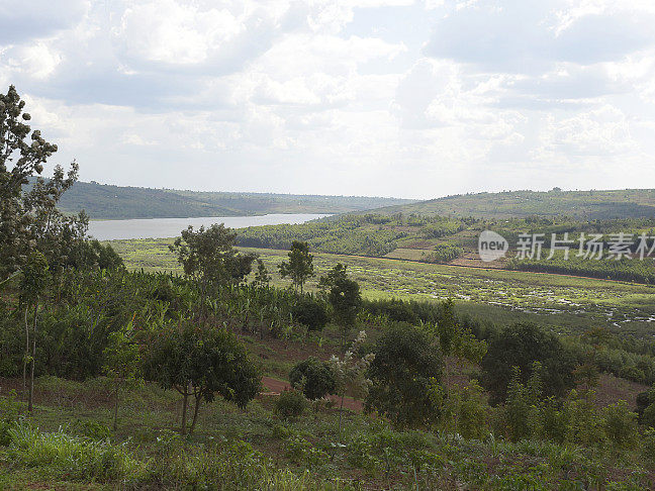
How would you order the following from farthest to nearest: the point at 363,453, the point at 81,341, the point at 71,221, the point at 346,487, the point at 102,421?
the point at 71,221, the point at 81,341, the point at 102,421, the point at 363,453, the point at 346,487

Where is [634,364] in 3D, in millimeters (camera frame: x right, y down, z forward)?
(27392, 10674, 43091)

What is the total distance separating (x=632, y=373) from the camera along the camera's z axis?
41.5 m

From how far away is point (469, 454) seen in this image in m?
12.0

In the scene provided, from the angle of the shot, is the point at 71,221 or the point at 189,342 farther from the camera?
the point at 71,221

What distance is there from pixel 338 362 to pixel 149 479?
937 cm

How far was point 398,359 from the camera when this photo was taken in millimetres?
17536

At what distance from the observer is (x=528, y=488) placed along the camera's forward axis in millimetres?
7703

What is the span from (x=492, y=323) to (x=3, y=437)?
52.0m

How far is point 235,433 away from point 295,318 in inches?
1075

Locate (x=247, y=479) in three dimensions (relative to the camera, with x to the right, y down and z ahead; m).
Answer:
(-1.31, 3.78, 7.35)

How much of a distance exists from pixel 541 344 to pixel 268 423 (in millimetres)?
15906

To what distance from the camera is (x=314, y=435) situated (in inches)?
561

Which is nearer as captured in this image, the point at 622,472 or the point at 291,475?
the point at 291,475

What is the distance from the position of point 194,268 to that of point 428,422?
875 inches

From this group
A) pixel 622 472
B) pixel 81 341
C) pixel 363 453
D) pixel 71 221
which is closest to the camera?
pixel 363 453

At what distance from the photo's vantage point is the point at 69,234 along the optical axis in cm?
3376

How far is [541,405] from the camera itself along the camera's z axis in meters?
18.8

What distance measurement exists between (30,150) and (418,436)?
14.8m

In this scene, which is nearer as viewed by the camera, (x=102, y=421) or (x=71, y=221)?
(x=102, y=421)

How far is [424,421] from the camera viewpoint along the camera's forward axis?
1777cm

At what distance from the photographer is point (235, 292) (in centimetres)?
4441

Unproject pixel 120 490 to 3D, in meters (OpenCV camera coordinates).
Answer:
(-3.14, 3.73, 6.79)
